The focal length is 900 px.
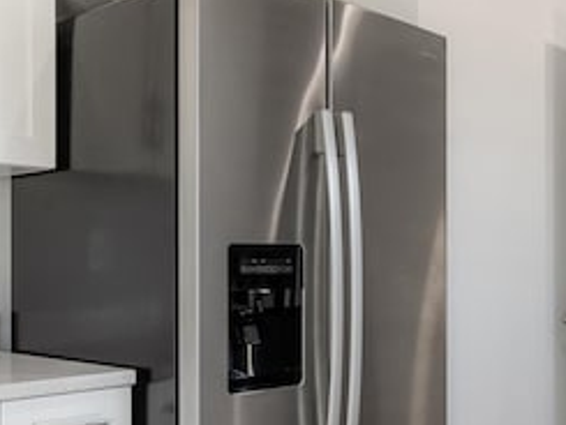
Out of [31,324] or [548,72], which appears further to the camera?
[548,72]

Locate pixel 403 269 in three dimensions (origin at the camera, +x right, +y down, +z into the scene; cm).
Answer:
(32, 15, 236)

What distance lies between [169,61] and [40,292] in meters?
0.74

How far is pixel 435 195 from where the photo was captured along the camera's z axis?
249 centimetres

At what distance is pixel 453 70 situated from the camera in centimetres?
287

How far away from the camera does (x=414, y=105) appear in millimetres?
2440

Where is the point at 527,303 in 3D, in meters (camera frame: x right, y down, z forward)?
(0.87, 0.32, 3.15)

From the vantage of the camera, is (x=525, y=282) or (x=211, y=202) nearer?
(x=211, y=202)

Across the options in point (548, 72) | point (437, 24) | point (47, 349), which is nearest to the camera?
point (47, 349)

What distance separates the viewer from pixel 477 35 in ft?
9.77

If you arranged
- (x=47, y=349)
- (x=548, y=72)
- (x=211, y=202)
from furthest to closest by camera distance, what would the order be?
(x=548, y=72) > (x=47, y=349) > (x=211, y=202)

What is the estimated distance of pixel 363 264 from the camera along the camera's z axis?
223 cm

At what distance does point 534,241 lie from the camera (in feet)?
10.5

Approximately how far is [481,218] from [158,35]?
54.9 inches

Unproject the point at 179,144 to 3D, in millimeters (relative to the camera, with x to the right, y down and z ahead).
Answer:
(-221, -143, 1919)

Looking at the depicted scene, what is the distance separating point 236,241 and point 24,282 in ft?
2.43

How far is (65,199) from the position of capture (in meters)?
2.21

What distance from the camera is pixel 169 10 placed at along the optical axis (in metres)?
1.97

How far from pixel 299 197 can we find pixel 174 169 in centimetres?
32

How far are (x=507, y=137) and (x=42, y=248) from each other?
5.36 ft

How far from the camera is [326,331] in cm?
212

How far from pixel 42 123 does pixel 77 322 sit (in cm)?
49

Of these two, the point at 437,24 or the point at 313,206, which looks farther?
the point at 437,24
